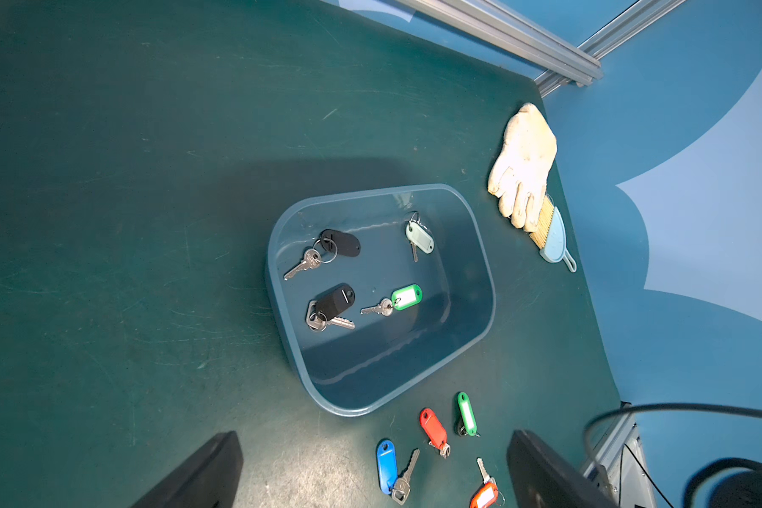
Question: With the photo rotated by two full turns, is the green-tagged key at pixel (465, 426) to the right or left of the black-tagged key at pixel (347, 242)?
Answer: right

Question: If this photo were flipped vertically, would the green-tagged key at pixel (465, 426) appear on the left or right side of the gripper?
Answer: right

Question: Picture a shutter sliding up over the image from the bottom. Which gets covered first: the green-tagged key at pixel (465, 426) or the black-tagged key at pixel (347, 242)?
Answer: the green-tagged key

